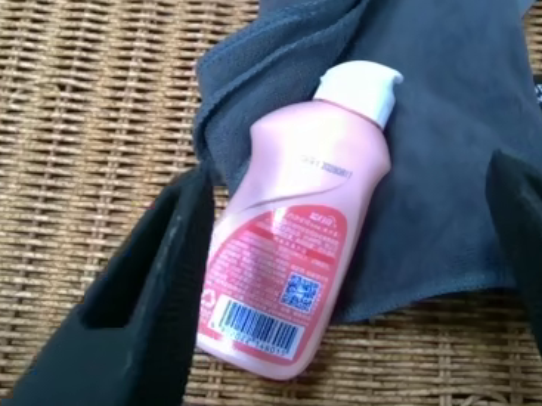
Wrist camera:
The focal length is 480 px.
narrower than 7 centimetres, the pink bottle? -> yes
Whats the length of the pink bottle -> 11.3 centimetres
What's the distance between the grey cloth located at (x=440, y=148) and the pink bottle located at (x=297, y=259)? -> 6.9 centimetres
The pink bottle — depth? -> 15.9 centimetres
